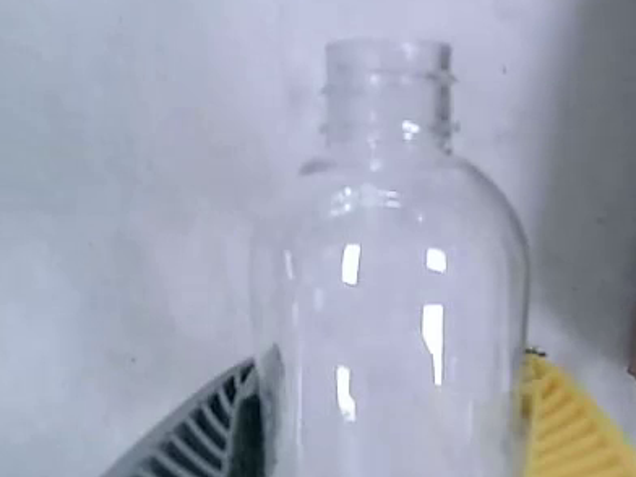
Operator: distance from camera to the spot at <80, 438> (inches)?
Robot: about 8.2 inches
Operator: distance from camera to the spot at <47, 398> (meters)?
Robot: about 0.209 meters
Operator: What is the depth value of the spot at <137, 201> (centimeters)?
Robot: about 20.8 centimeters
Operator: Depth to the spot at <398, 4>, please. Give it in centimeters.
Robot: about 20.3 centimeters
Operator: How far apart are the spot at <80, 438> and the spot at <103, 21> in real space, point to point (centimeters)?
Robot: about 11.6 centimeters
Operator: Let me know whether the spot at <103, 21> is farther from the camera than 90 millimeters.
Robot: yep
